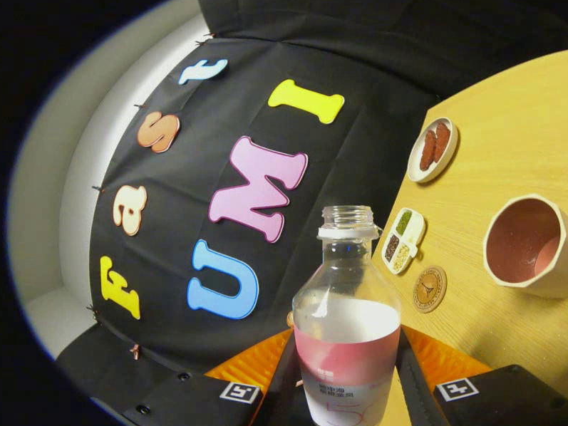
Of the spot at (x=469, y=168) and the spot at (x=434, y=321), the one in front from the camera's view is the spot at (x=434, y=321).
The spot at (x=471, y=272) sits 245 mm from the camera.
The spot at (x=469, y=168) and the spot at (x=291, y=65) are 915 mm apart.
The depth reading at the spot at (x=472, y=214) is 307 mm.
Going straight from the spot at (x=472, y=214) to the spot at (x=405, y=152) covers 553 mm.
